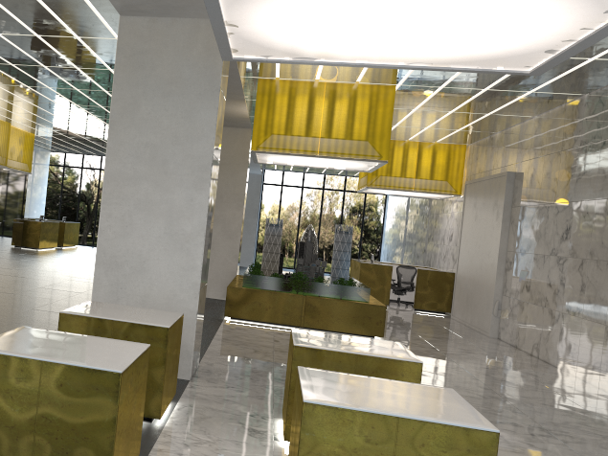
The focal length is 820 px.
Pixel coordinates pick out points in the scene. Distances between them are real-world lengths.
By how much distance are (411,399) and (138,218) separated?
6.31 meters

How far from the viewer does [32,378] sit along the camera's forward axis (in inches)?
243

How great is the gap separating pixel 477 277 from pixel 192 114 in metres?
16.6

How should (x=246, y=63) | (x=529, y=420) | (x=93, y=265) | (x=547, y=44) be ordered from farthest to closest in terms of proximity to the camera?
(x=93, y=265) → (x=246, y=63) → (x=529, y=420) → (x=547, y=44)

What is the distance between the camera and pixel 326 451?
246 inches

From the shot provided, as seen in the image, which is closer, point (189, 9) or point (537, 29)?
point (537, 29)

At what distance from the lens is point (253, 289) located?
67.3 ft

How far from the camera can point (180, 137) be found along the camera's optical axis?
1225 cm

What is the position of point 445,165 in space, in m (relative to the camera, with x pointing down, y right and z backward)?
(-2.18, 4.62, -31.23)

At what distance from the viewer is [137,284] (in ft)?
40.1

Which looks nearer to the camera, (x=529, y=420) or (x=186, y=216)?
(x=186, y=216)

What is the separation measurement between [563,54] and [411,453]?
389 cm

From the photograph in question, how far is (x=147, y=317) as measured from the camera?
382 inches

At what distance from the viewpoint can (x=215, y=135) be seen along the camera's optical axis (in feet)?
40.5

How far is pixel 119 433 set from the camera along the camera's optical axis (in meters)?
6.36

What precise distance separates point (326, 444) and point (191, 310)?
20.6ft

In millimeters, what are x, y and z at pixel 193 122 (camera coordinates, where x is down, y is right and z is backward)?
(-1570, -1570, -12261)

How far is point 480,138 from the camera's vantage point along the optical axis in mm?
29162

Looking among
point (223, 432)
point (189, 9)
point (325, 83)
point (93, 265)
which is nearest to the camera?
point (223, 432)

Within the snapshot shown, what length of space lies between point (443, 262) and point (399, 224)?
12168 millimetres

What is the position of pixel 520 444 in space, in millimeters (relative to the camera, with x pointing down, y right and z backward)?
(2694, 2537, -11613)

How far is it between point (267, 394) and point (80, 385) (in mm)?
6182

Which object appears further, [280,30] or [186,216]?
[186,216]
